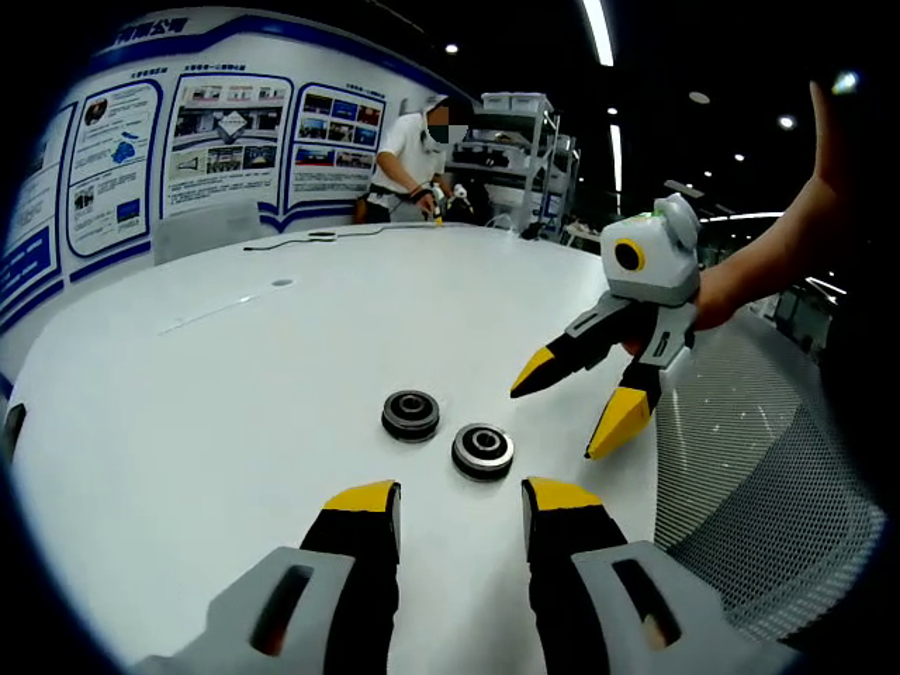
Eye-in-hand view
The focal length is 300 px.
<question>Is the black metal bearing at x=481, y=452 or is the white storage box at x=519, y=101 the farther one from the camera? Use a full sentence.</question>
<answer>Looking at the black metal bearing at x=481, y=452 and the white storage box at x=519, y=101, the one further back is the white storage box.</answer>
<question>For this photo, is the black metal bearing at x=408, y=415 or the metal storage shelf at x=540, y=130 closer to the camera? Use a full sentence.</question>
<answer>Depth-wise, of the black metal bearing at x=408, y=415 and the metal storage shelf at x=540, y=130, the nearer is the black metal bearing.</answer>
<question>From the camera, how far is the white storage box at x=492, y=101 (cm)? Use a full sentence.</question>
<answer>The white storage box at x=492, y=101 is at a depth of 201.8 cm.</answer>
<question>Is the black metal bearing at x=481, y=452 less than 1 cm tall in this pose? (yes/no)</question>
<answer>No</answer>
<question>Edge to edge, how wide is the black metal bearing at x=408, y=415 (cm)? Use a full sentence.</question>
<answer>A gripper closing on the black metal bearing at x=408, y=415 needs an opening of about 4.1 cm.</answer>
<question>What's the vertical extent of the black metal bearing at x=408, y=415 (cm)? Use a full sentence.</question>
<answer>The black metal bearing at x=408, y=415 stands 2.1 cm high.</answer>
